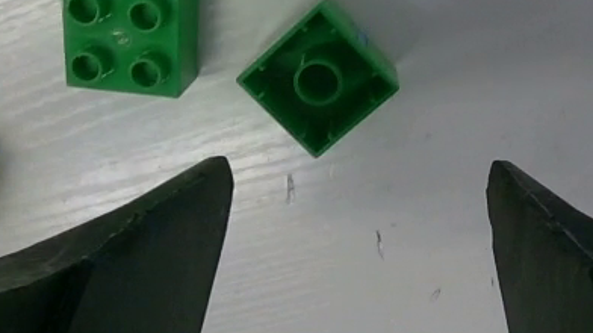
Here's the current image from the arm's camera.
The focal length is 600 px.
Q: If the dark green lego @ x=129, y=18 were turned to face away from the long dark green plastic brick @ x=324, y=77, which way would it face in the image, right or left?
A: left
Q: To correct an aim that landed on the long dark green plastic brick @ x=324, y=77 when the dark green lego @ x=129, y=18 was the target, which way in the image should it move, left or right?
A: left
